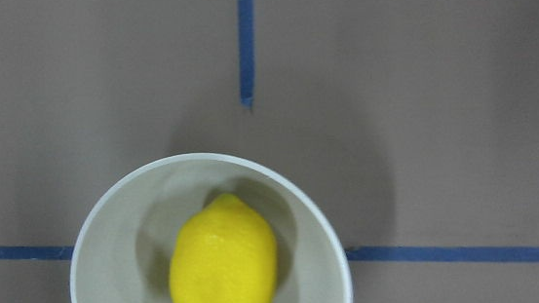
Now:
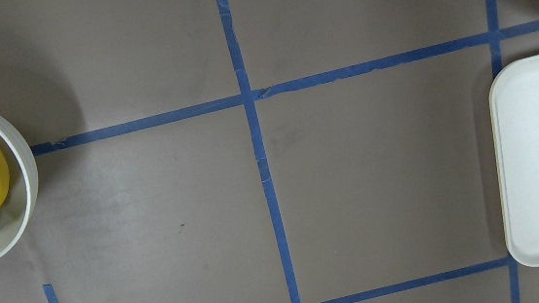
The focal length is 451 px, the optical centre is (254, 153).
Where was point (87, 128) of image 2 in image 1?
[393, 240]
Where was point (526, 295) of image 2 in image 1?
out of view
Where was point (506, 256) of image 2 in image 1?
out of view
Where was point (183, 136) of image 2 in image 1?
[535, 288]
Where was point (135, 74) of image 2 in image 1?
[493, 183]
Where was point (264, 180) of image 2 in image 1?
out of view
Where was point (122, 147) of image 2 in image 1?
[436, 280]
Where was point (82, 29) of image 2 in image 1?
[436, 105]
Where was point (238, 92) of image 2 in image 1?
out of view
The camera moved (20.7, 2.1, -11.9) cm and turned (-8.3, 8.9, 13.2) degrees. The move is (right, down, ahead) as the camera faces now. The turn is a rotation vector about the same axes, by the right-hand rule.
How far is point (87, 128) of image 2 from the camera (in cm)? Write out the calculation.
Same point in image 1: (393, 240)
Lens distortion: small
Without the rotation = (393, 240) rotated by (8.3, -8.9, -13.2) degrees = (326, 148)
Disparity in x = 326 − 87 = 239 px
Pixels from centre = 326 − 254 = 72 px
Depth = (focal length × move right − pixels from centre × move ahead) / disparity = (451 × 20.7 − 72 × (-11.9)) / 239 = (9335.7 − (-856.8)) / 239 = 10192.5 / 239 = 42.6 cm
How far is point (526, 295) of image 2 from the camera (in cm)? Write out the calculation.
Same point in image 1: out of view, so can't triangulate
Estimated depth ≈ 49.9 cm
